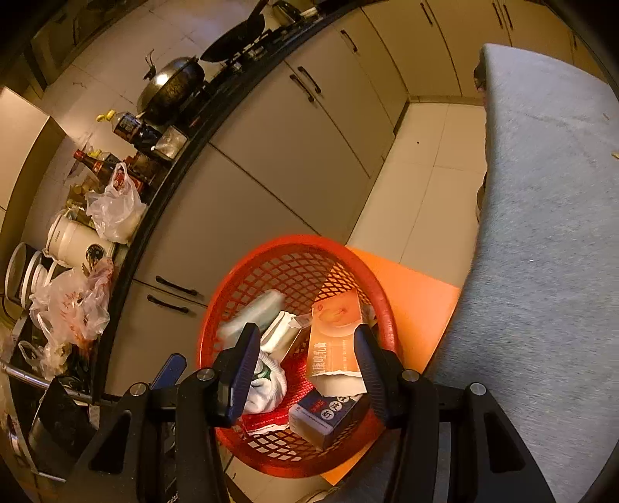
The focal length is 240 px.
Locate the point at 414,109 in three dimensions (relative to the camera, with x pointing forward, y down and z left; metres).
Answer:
(1.144, -1.004, -0.696)

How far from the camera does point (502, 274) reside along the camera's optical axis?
0.104m

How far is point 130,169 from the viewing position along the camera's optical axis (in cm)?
60.2

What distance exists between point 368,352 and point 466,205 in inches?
40.04

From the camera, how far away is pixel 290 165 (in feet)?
2.366

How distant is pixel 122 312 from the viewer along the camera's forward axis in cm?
47.2

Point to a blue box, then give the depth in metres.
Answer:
[323, 416], 0.143 metres

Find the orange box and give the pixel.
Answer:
(335,341)

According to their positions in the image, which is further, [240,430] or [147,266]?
[147,266]

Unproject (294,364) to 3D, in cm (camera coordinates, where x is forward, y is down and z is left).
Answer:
(23.0, 10.1, 1.0)

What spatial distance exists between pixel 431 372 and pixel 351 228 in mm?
993

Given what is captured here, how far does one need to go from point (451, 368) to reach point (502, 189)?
126 millimetres

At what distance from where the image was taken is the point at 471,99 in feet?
2.825

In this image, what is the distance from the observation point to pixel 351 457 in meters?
0.111

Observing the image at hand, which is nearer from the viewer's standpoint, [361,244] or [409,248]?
[409,248]

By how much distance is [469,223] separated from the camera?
78.5 centimetres

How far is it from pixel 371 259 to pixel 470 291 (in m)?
0.227

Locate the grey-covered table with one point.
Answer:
(542, 232)

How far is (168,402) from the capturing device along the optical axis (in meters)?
0.062

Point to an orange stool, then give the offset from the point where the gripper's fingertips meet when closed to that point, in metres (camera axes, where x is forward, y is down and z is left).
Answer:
[410, 306], offset (0.163, 0.016, -0.140)

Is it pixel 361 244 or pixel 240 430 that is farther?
pixel 361 244
